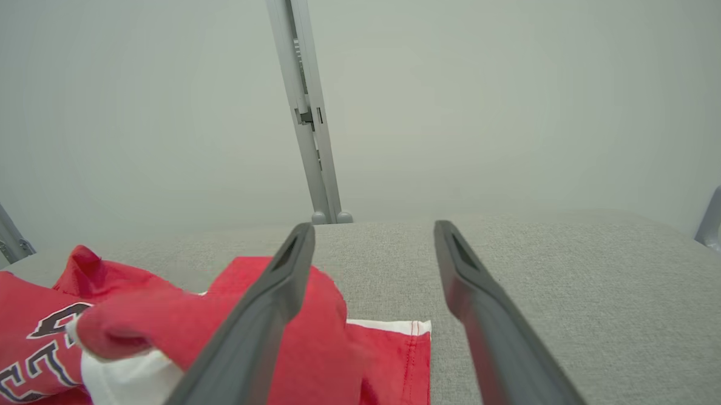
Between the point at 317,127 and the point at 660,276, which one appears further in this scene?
the point at 317,127

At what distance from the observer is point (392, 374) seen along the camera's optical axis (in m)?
0.211

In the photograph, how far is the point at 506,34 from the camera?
0.558 metres

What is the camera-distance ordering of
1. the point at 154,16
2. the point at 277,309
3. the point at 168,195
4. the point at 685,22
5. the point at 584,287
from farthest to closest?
the point at 168,195 > the point at 154,16 > the point at 685,22 > the point at 584,287 > the point at 277,309

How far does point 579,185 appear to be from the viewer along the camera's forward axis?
663 millimetres

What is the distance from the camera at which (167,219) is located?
0.847m

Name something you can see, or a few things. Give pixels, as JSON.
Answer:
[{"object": "jersey", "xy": [315, 354]}]

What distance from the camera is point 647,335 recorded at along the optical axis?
22.2 cm

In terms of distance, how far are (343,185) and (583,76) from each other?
0.540 meters

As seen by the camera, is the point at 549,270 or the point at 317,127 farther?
the point at 317,127

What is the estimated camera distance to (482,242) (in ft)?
1.183

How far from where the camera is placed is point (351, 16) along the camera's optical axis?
22.76 inches

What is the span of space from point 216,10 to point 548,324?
2.500 ft

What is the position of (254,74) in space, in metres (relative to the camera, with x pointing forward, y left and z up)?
(0.656, 0.229, 0.279)

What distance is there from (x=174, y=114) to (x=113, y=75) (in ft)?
0.521

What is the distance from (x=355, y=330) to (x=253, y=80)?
603 millimetres

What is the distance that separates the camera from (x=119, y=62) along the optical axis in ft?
2.212

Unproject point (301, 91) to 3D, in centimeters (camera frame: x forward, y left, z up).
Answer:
(66.3, 12.7, 24.2)
